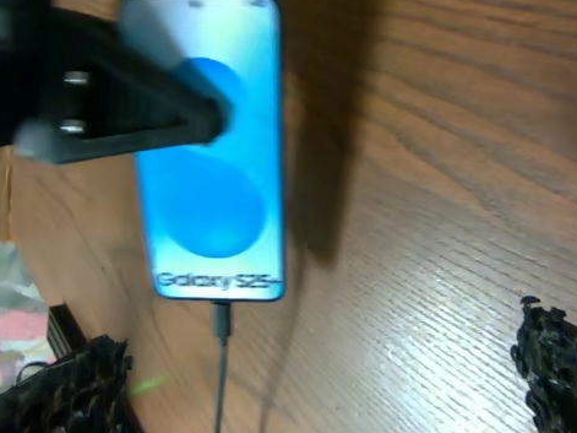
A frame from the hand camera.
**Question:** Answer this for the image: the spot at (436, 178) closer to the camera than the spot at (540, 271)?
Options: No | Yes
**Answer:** No

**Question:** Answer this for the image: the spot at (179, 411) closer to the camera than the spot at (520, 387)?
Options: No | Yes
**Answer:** No

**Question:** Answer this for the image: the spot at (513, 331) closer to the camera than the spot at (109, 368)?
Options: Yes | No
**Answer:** No

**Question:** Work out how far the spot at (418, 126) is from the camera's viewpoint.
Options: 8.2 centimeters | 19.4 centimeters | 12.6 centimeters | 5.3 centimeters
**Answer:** 19.4 centimeters

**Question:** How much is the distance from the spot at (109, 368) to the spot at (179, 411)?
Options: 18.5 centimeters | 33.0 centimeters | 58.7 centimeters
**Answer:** 33.0 centimeters

